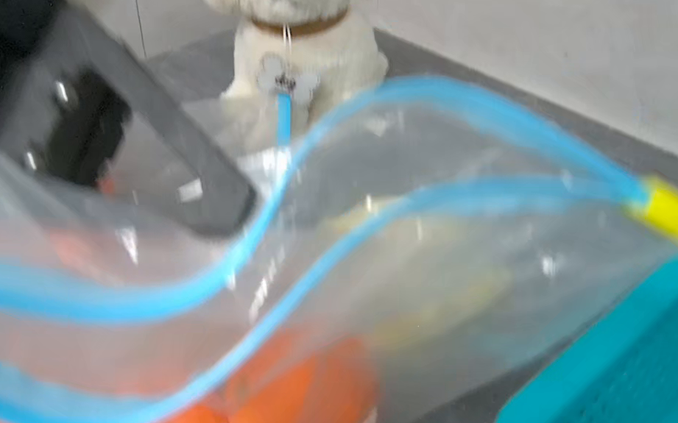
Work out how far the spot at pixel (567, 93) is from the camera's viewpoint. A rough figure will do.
Depth: 23 inches.
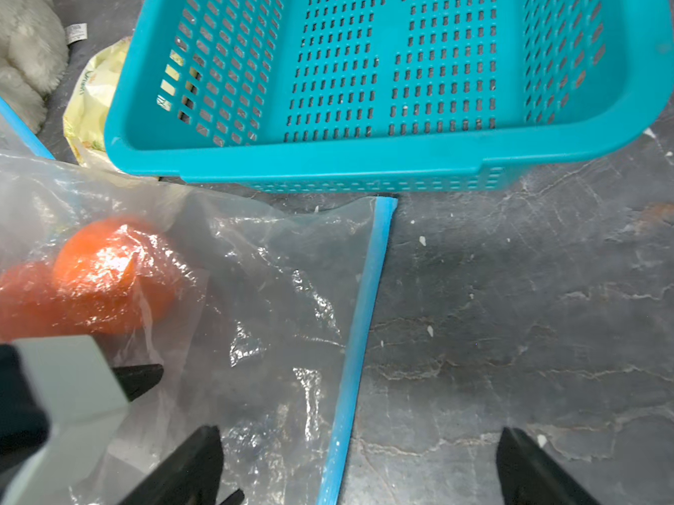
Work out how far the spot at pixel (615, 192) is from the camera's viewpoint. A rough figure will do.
Depth: 8 inches.
